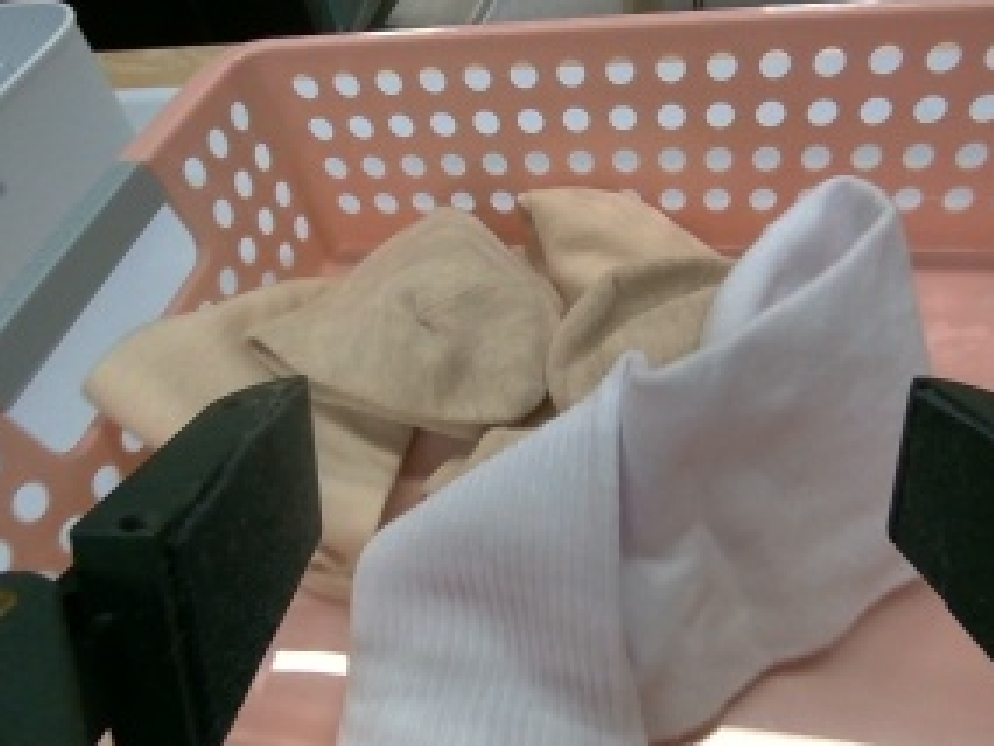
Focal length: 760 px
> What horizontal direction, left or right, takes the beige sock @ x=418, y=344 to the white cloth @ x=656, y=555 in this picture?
Right
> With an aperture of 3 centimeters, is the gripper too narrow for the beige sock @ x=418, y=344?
Yes
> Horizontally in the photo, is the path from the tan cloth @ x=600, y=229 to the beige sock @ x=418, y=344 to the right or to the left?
Left
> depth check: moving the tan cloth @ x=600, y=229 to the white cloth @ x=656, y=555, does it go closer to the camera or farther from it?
Closer
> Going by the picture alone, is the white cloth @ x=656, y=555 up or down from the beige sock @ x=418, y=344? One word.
Down
